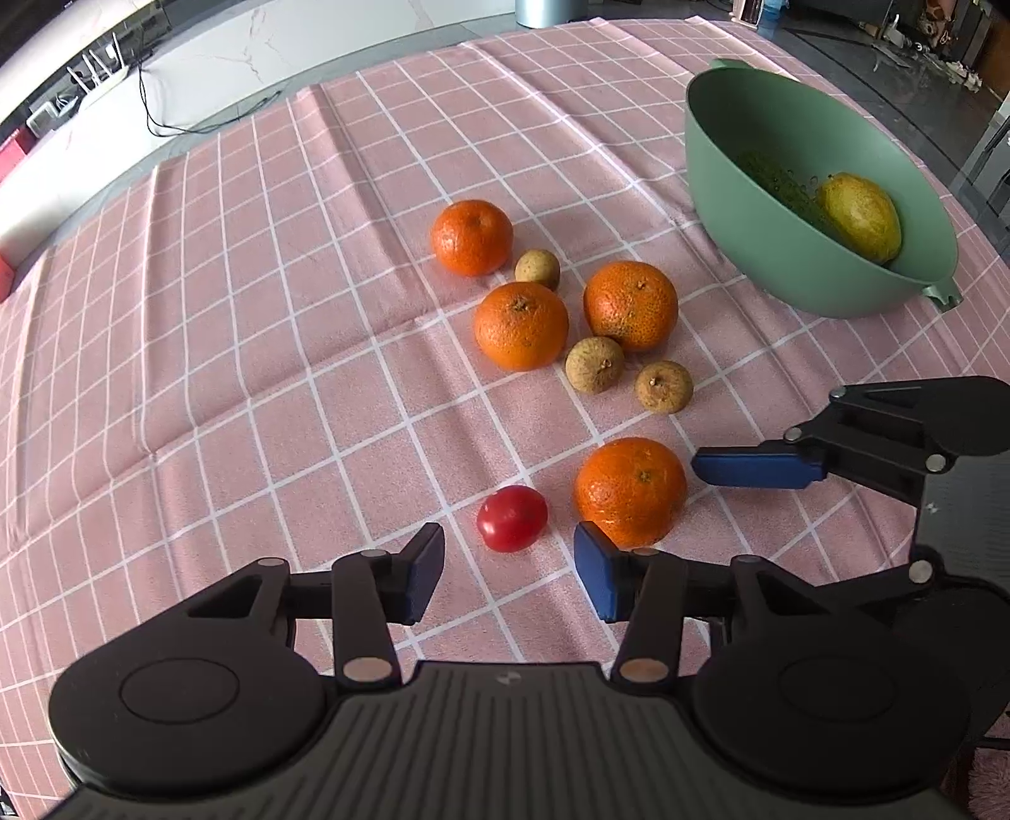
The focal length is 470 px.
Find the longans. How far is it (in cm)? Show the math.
Position in the image: (537, 269)
Edges: (517, 261), (560, 273)
Size in the image = √((560 − 517)² + (273 − 261)²) = 45 px
Real size ≈ 2.3 cm
Distance from the camera = focal length × real size / size in the image = 470 × 2.3 / 45 = 24.0 cm
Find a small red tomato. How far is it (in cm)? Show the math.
Position in the image: (512, 518)
Edges: (480, 535), (546, 502)
Size in the image = √((546 − 480)² + (535 − 502)²) = 74 px
Real size ≈ 3.0 cm
Distance from the camera = focal length × real size / size in the image = 470 × 3.0 / 74 = 19.1 cm
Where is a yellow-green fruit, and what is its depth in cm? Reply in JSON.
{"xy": [862, 216], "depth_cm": 21.0}
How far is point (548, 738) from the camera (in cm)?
4.6
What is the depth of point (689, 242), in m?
0.258
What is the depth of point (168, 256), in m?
0.275
